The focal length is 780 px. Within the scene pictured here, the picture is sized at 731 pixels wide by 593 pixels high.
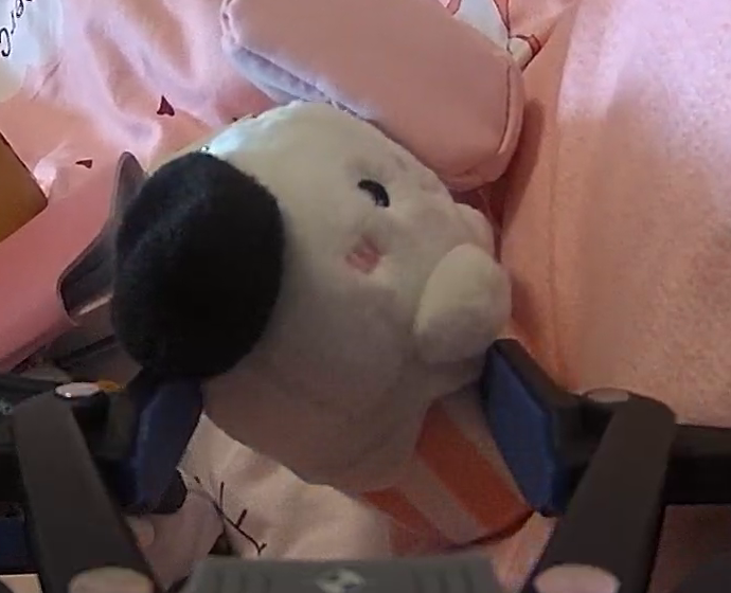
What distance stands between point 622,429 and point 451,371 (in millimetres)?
41

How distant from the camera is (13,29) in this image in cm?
51.7

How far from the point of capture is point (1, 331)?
254 millimetres

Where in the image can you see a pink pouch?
[370, 50]

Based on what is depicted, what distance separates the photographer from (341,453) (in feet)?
0.431

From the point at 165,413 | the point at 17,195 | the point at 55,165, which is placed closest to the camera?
the point at 165,413

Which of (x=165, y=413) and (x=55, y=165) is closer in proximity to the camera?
(x=165, y=413)

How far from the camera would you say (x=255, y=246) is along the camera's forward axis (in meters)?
0.117

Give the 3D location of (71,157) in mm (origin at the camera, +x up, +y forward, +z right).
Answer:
(79, 444, -174)

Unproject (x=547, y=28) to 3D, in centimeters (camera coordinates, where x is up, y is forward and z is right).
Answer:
(10.3, 29.3, 7.2)

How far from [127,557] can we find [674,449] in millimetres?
61

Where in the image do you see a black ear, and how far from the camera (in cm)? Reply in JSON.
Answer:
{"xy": [200, 263], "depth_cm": 11.3}

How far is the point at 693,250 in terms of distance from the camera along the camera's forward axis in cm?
12.8

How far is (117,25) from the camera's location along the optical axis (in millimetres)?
419

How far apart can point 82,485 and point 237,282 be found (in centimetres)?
4.6

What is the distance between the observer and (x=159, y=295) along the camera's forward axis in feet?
0.368

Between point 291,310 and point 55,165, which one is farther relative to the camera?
point 55,165

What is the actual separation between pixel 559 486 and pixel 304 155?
6.7 cm

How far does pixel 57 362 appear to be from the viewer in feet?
0.865
